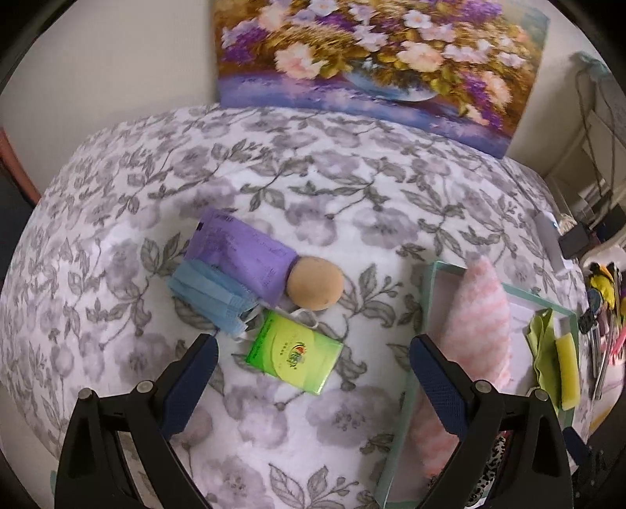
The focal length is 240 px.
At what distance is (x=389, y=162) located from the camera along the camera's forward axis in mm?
304

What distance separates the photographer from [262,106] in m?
0.369

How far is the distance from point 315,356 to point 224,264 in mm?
108

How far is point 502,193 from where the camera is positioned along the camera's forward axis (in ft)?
0.974

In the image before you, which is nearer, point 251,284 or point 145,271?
point 251,284

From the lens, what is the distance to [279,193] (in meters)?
0.268

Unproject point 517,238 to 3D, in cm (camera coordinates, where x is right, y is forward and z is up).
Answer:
(31.6, 26.8, 4.7)

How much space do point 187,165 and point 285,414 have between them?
340mm

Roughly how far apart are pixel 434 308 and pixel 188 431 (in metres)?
0.261

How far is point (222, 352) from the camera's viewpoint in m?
0.194

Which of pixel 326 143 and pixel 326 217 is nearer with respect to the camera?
pixel 326 217

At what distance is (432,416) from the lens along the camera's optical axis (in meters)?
0.145

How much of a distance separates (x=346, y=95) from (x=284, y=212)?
0.268m

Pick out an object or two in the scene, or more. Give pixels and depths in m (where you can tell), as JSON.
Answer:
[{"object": "floral blanket", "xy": [313, 176], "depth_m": 0.286}, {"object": "flower painting", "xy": [372, 59]}, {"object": "purple pack", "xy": [239, 255], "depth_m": 0.193}, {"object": "green tissue pack", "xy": [294, 351], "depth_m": 0.175}, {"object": "tan puff", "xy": [315, 288], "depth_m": 0.208}, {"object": "blue mask", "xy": [207, 294], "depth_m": 0.189}]

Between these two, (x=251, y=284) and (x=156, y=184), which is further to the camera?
(x=156, y=184)

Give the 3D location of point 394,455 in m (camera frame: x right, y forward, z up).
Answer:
(0.066, 0.141, -0.149)

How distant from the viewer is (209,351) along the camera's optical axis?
10.1cm

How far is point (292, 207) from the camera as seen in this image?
0.861 feet
